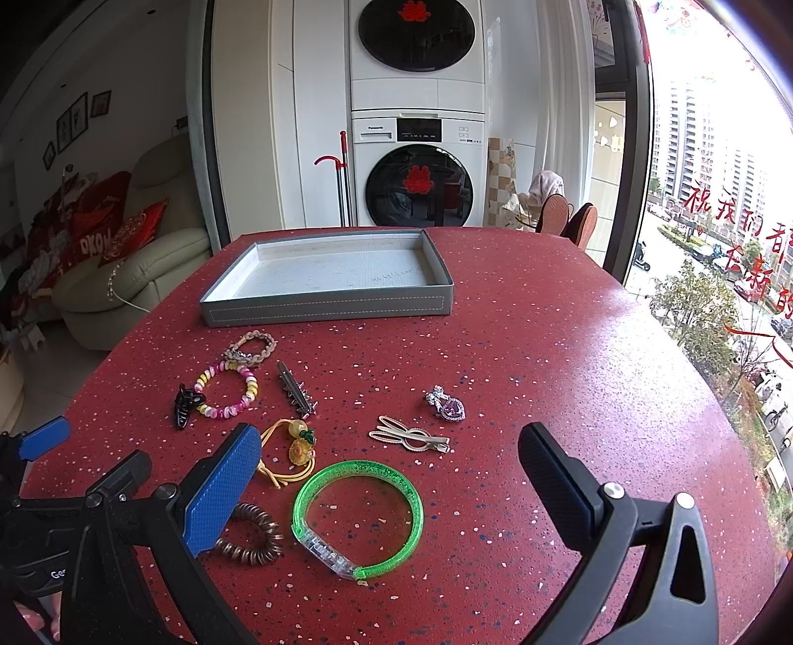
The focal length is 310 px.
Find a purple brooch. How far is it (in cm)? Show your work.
Location: (450, 408)
Edges: (428, 392), (464, 418)
Size in the image = √((464 - 428)² + (418 - 392)²) = 44 px
True size ≈ 3.3 cm
Distance from the camera = focal length × true size / size in the image = 310 × 3.3 / 44 = 23.2 cm
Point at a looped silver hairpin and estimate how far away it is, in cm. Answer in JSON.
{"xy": [392, 430], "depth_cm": 21.2}
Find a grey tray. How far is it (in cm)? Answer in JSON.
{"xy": [345, 274], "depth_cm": 41.5}
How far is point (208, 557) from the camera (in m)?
0.127
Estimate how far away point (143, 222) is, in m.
1.077
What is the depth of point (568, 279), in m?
0.414
